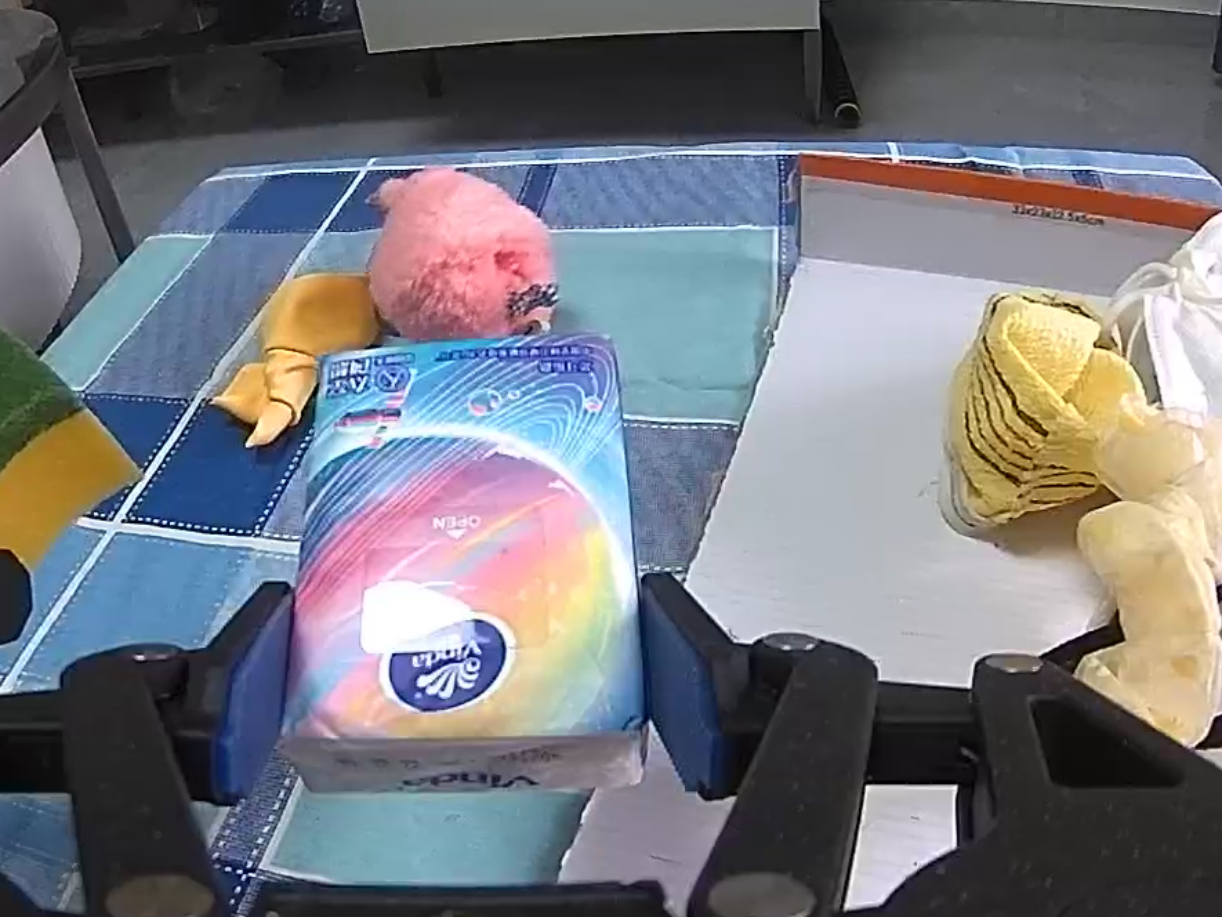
Operator: If someone looked at this image through the back of the sheet, on which side of the pink plush toy would they see the white pouch, right or left?
Options: left | right
Robot: left
Operator: If I tell someone standing where the camera is to look right of the yellow striped plush to find the pink plush toy, is that correct advice?
Options: no | yes
Robot: no
Operator: If a printer prints this photo starting from its top edge, which of the pink plush toy or the colourful tissue pack gets printed first?
Options: the pink plush toy | the colourful tissue pack
Robot: the pink plush toy
Operator: A gripper starting at the camera moves straight at a fixed speed. Which of the colourful tissue pack or the yellow striped plush takes less time to reach?
Options: the colourful tissue pack | the yellow striped plush
Robot: the colourful tissue pack
Operator: Of the yellow striped plush and the colourful tissue pack, is the colourful tissue pack the one that isn't nearer the camera?
Options: yes | no
Robot: no
